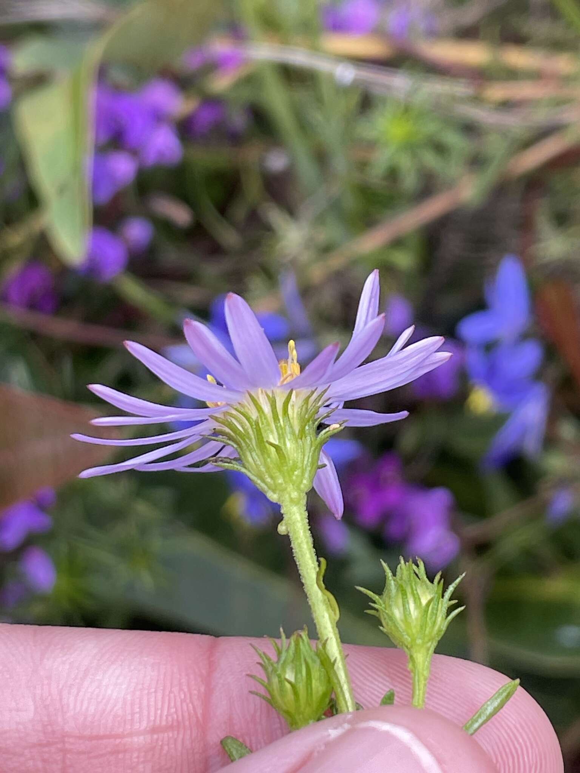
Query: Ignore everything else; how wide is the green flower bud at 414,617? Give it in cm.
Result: around 0.7 cm
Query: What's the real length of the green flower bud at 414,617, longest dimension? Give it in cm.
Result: around 1.2 cm
